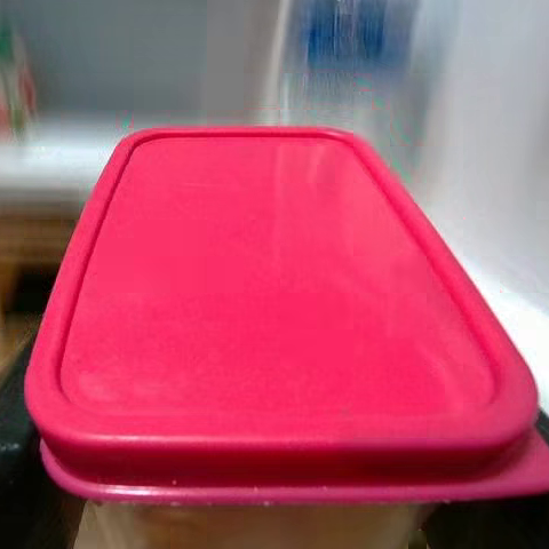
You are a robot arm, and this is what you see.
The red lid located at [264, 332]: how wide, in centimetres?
around 6.1 centimetres
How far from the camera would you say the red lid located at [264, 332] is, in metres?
around 0.063 metres
